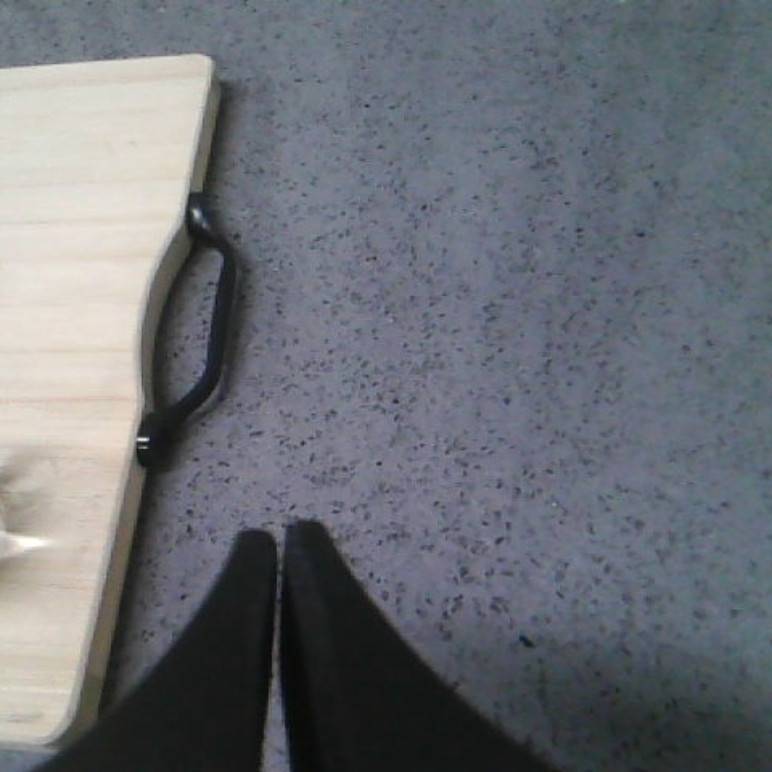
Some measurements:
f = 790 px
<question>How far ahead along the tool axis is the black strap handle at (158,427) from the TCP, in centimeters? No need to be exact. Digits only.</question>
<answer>13</answer>
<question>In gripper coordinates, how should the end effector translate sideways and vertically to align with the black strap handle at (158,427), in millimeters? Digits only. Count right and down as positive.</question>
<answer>[-40, 34]</answer>
